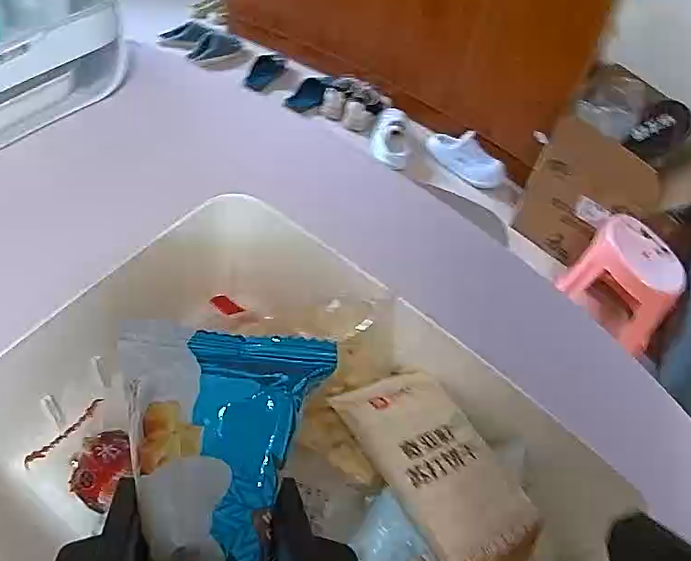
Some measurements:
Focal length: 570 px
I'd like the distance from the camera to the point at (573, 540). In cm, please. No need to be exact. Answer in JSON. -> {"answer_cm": 29}
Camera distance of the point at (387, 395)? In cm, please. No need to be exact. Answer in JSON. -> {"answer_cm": 30}
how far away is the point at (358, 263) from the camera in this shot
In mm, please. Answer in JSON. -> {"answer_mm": 433}
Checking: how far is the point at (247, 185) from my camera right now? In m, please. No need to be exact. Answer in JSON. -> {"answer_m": 0.47}
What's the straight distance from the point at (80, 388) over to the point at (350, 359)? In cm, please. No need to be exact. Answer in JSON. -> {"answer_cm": 16}
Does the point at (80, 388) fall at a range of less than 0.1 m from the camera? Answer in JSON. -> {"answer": false}
